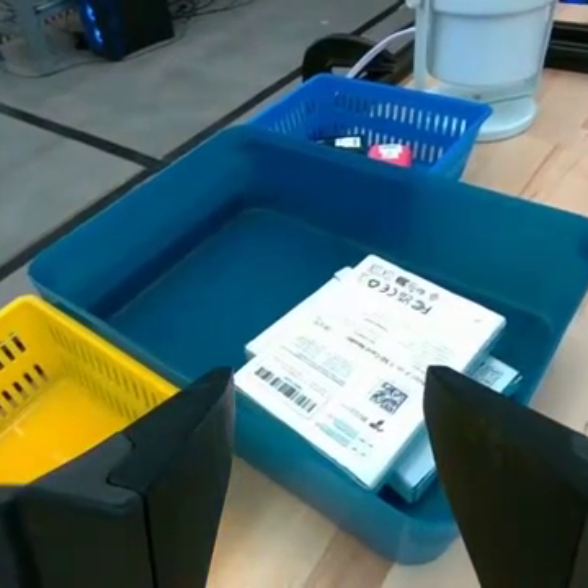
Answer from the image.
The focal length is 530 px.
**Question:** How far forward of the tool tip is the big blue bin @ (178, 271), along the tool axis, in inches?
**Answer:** 9.9 inches

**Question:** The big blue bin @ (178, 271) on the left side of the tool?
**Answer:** yes

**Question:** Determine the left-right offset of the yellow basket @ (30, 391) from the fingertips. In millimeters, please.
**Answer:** left: 154 millimeters

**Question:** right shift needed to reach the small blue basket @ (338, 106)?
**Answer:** yes

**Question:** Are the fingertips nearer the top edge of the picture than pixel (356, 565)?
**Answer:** yes

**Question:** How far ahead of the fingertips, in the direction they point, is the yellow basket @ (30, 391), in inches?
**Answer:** 6.4 inches

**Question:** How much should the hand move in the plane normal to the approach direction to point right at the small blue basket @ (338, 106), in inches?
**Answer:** right: 1.3 inches / up: 2.2 inches

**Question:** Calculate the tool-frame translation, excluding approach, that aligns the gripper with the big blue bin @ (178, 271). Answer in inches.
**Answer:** left: 3.3 inches / down: 2.0 inches

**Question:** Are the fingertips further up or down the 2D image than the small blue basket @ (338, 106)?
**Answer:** down

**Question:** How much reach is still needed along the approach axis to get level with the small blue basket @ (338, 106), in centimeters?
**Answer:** 37.2 centimeters

